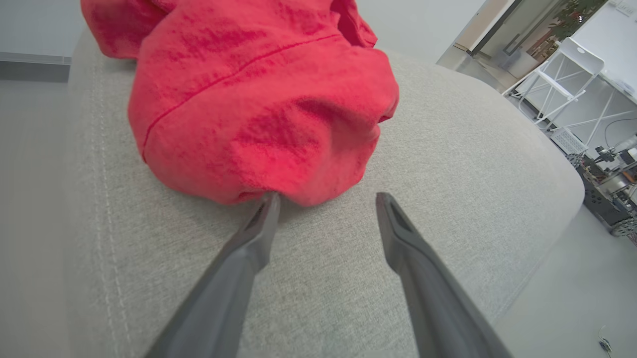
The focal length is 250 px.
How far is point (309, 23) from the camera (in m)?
0.142
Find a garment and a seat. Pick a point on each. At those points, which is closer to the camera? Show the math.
Garment: at (264, 95), depth ≈ 10.7 cm
Seat: at (571, 50), depth ≈ 206.2 cm
Depths: 10.7 < 206.2
Closer to the camera: garment
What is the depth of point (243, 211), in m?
0.161
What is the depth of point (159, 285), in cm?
13.5
